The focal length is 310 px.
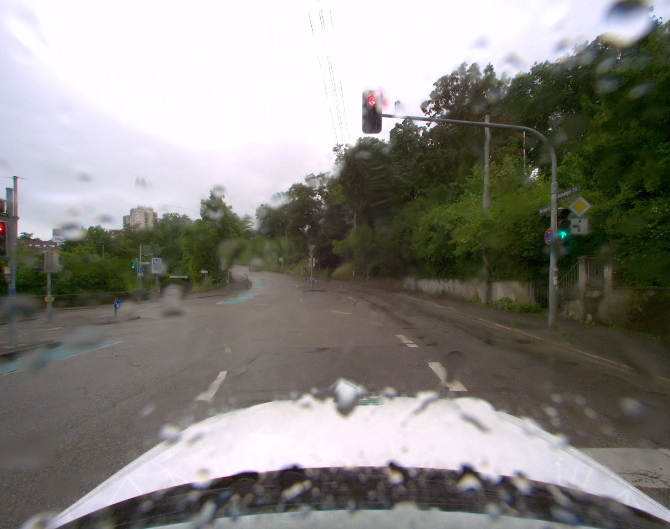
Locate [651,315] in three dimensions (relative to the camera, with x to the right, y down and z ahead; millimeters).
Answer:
(7592, 1201, 6838)

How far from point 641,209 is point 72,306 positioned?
31.8 metres

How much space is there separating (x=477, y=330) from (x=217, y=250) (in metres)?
32.0

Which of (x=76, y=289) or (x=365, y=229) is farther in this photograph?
(x=365, y=229)

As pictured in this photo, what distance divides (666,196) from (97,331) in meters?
17.1

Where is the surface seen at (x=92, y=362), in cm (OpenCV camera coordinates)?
(-496, 201, 652)

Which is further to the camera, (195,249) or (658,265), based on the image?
(195,249)

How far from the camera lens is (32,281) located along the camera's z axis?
2321 cm

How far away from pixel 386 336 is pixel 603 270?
6.56 meters

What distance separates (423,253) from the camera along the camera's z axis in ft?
66.4

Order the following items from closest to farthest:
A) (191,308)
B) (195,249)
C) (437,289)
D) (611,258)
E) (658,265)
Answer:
(658,265)
(611,258)
(191,308)
(437,289)
(195,249)

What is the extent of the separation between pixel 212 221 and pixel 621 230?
37.3 meters

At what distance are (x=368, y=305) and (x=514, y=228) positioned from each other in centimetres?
768

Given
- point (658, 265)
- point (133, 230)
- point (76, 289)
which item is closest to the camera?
point (658, 265)

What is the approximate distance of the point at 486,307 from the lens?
530 inches

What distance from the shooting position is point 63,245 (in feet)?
231

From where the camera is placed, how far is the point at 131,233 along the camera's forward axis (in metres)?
80.7

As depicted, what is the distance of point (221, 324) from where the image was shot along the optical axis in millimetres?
11273

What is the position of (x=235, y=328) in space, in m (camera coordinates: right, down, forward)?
(-3.20, 2.05, 10.03)

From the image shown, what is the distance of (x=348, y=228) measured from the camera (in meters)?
54.7

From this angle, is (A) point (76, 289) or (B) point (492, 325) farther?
(A) point (76, 289)

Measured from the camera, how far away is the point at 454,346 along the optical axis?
6.88 metres

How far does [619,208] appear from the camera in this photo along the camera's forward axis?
8.04 meters
